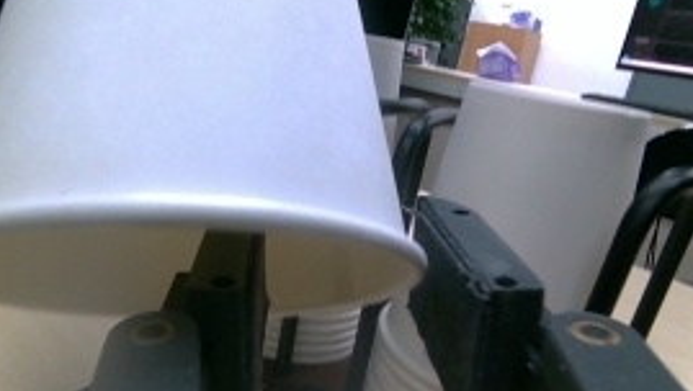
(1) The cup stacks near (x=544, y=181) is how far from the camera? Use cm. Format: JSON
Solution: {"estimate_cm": 16.0}
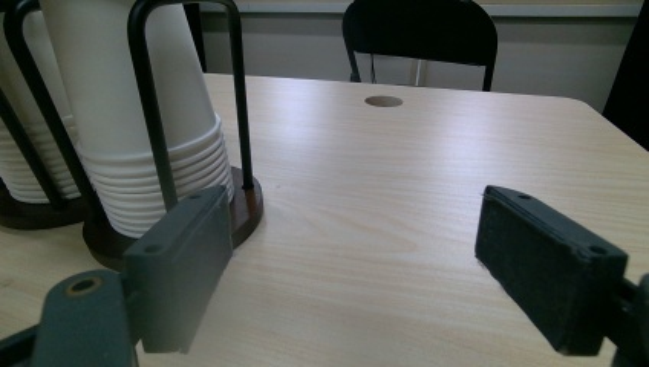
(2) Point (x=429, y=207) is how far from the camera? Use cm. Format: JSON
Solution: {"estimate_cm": 23.0}
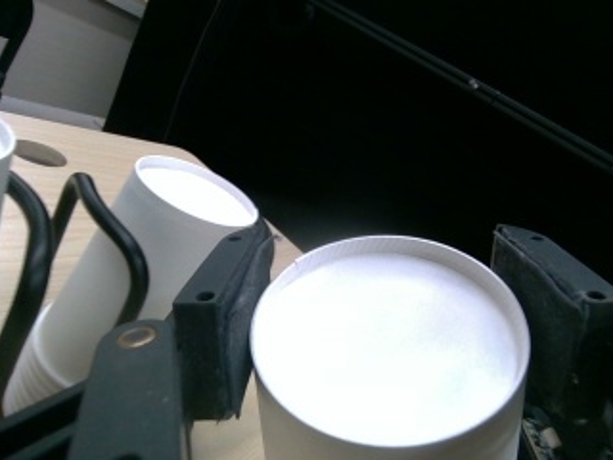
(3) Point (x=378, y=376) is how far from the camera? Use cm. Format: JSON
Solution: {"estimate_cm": 7.5}
